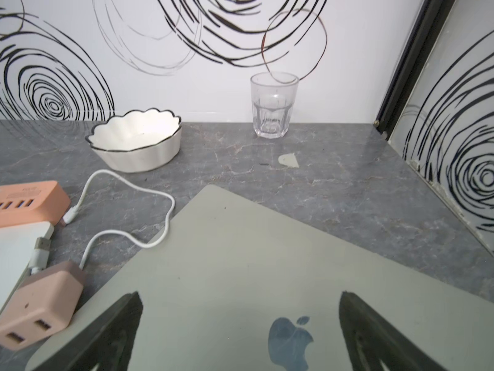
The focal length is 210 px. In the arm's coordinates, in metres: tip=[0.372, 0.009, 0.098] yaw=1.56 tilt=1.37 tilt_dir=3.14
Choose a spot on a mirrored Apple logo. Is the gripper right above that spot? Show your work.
Mirrored Apple logo: at (290, 339)
Where the gripper would land: (245, 357)
Gap right in the picture ≈ 0.033 m
Gap up in the picture ≈ 0.010 m
Picture right, in the arm's axes = (cos(yaw), sin(yaw)) = (cos(1.56), sin(1.56)) = (0.011, 1.000)
Picture up, in the arm's axes = (-sin(yaw), cos(yaw)) = (-1.000, 0.011)
Move = gap right * picture right + gap up * picture up = 0.033 * (0.011, 1.000) + 0.010 * (-1.000, 0.011) = (-0.010, 0.033) m
Goal = tip + move = (0.372, 0.009) + (-0.010, 0.033) = (0.362, 0.042) m
Length of the move = sqrt((-0.010)^2 + 0.033^2) = 0.034 m
Lined up (within 0.02 m)? 0.034 >= 0.02, so no
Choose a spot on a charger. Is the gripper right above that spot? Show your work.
Charger: at (37, 313)
Where the gripper would land: (245, 357)
Gap right in the picture ≈ -0.147 m
Gap up in the picture ≈ 0.018 m
Picture right, in the arm's axes = (cos(yaw), sin(yaw)) = (cos(1.56), sin(1.56)) = (0.011, 1.000)
Picture up, in the arm's axes = (-sin(yaw), cos(yaw)) = (-1.000, 0.011)
Move = gap right * picture right + gap up * picture up = -0.147 * (0.011, 1.000) + 0.018 * (-1.000, 0.011) = (-0.020, -0.147) m
Goal = tip + move = (0.372, 0.009) + (-0.020, -0.147) = (0.352, -0.138) m
Length of the move = sqrt((-0.020)^2 + (-0.147)^2) = 0.148 m
Lined up (within 0.02 m)? 0.148 >= 0.02, so no
